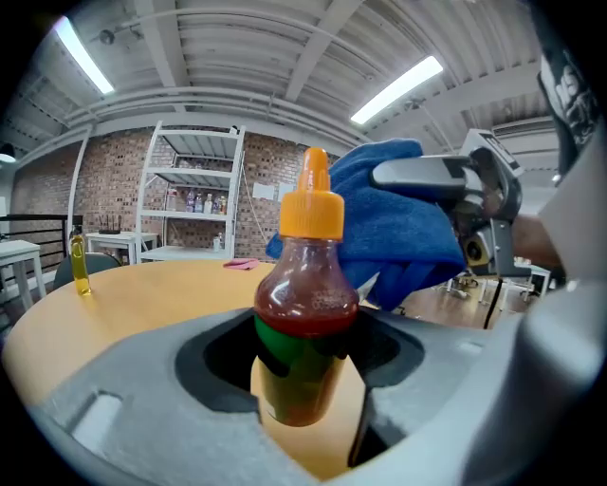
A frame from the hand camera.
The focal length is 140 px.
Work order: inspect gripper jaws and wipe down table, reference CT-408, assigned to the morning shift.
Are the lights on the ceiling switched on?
Yes, the long ceiling lights are glowing.
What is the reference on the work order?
It's CT-408.
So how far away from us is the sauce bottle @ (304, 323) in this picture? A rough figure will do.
approx. 8 cm
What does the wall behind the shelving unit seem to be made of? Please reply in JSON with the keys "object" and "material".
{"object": "wall", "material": "brick"}
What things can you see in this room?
I can see bottles, a round-edged table, a blue cloth, a pink cloth, a shelving unit, some white tables and ceiling lights.
